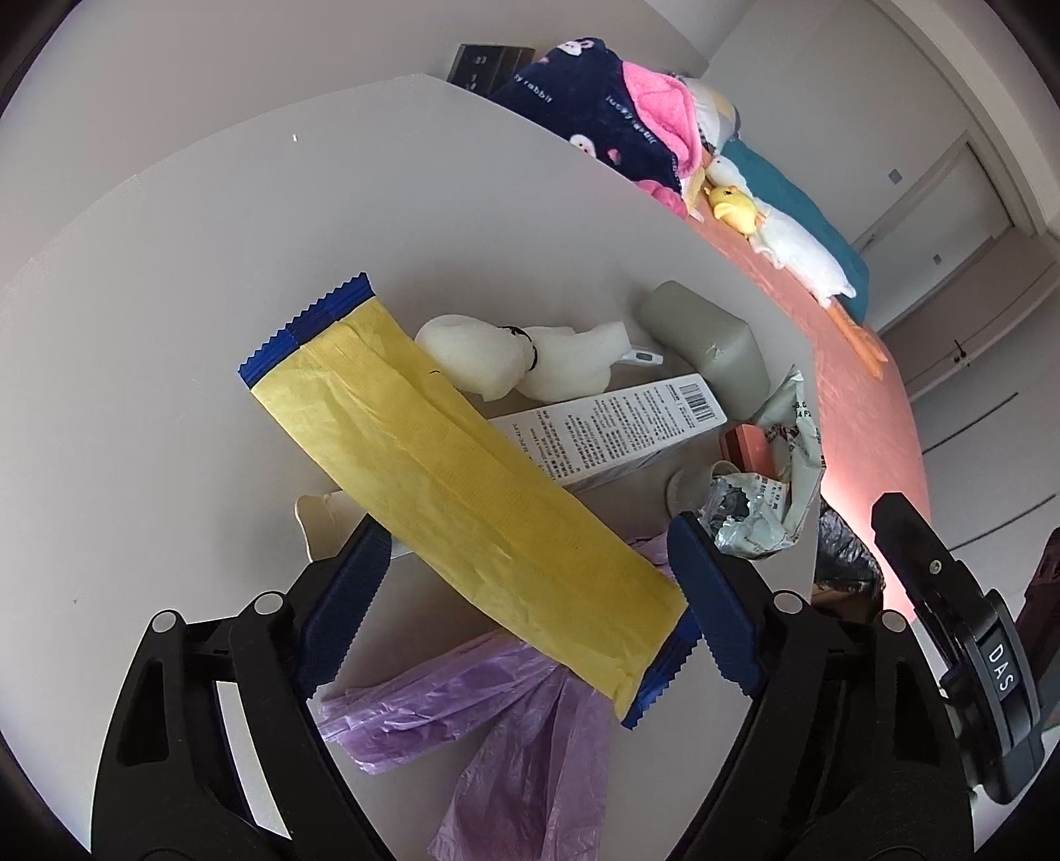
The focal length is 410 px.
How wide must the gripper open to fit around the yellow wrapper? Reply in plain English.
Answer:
The real width of the yellow wrapper is roughly 3.7 cm.
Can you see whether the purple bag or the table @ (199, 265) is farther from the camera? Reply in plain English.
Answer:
Between the purple bag and the table, the one lying at greater depth is the table.
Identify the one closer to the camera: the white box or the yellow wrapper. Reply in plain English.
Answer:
Between the white box and the yellow wrapper, the lens is nearest to the yellow wrapper.
